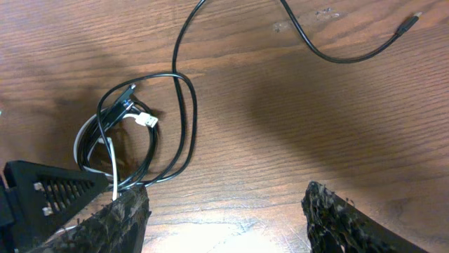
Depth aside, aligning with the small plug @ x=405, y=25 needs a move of 215mm to the right and 68mm up.
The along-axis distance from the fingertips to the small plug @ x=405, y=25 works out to 221mm.
